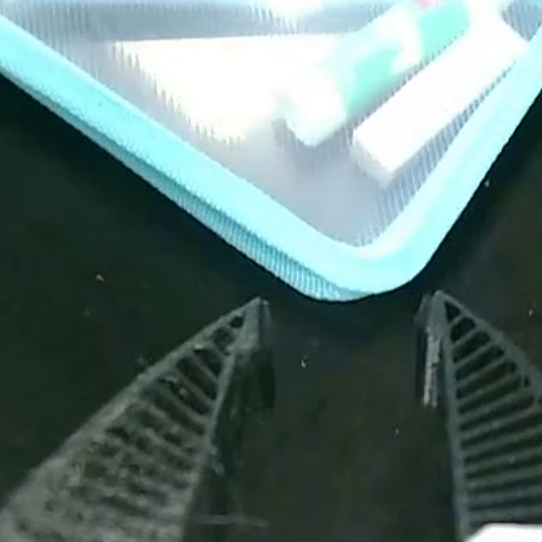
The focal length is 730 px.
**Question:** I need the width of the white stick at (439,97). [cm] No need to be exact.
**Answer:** 2

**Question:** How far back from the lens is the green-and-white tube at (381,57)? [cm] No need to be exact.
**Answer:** 23

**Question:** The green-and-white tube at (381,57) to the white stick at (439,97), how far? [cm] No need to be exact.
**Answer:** 2

